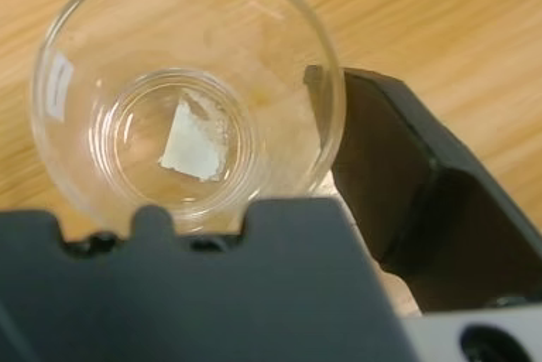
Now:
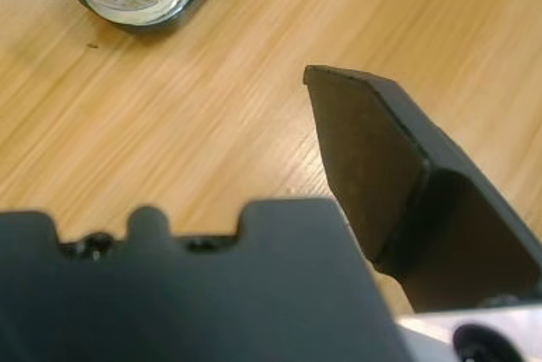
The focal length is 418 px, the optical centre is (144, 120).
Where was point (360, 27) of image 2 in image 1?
out of view
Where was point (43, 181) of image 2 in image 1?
out of view
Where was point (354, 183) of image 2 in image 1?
on the gripper
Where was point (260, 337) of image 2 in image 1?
on the gripper
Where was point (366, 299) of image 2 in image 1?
on the gripper
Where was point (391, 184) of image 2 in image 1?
on the gripper
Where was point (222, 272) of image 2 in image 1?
on the gripper
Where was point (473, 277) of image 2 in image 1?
on the gripper
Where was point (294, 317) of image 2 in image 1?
on the gripper
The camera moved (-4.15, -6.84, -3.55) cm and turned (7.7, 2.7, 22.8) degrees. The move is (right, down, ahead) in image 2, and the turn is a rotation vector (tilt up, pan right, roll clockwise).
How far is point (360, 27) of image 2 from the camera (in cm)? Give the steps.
Match in image 1: out of view, so can't triangulate
Estimated depth ≈ 25.4 cm
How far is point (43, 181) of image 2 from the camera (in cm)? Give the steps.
Match in image 1: out of view, so can't triangulate
Estimated depth ≈ 24.4 cm
